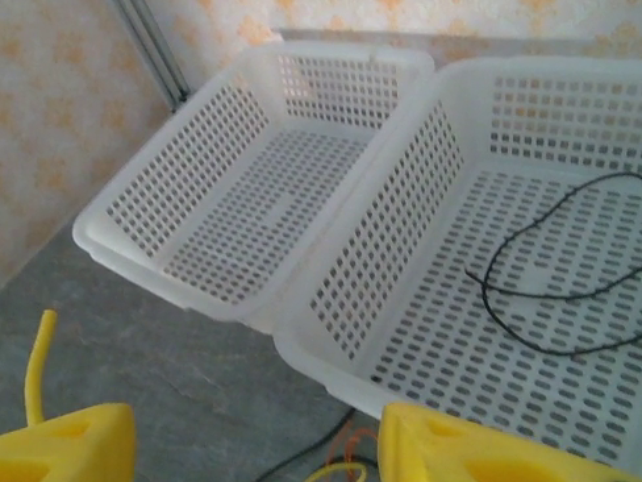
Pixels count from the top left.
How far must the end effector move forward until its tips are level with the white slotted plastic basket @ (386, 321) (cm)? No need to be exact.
30 centimeters

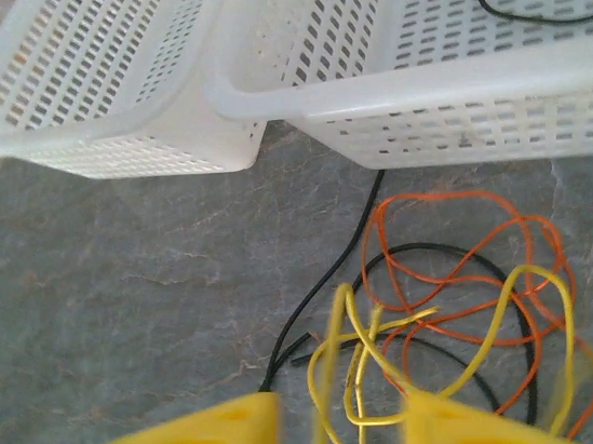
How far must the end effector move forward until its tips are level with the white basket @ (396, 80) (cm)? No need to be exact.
8 centimeters

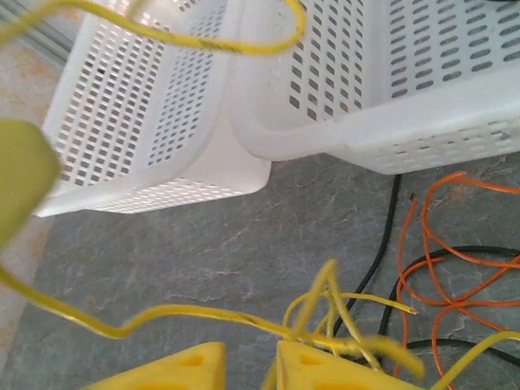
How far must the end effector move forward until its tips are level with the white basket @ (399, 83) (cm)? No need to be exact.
19 centimeters

